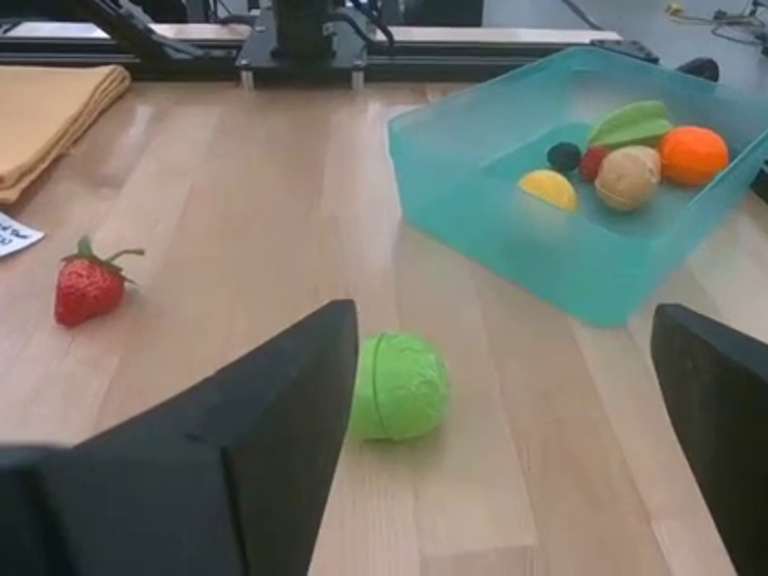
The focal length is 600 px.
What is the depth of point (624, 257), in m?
0.302
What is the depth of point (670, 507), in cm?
25.1
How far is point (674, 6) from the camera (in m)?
3.697
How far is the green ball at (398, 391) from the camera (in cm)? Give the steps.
Real span ~ 4.6 cm
Edges: (398, 332), (398, 440)
Span in pixels = 440 - 332 = 108 px
Depth = focal length * real span / span in pixels = 600 * 4.6 / 108 = 25.6 cm
